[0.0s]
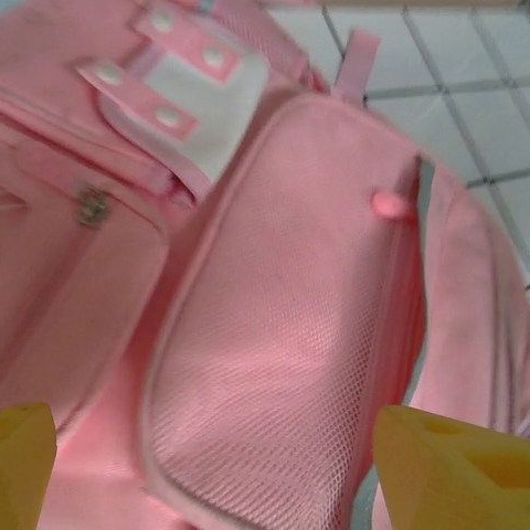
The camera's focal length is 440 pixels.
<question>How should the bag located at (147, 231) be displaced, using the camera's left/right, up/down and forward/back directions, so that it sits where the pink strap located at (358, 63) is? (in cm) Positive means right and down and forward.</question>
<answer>16.1, -17.1, 22.2</answer>
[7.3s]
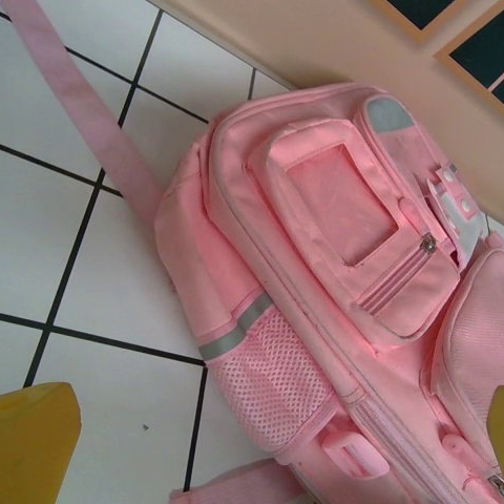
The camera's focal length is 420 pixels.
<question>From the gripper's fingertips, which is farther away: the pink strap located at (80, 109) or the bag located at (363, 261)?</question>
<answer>pink strap</answer>
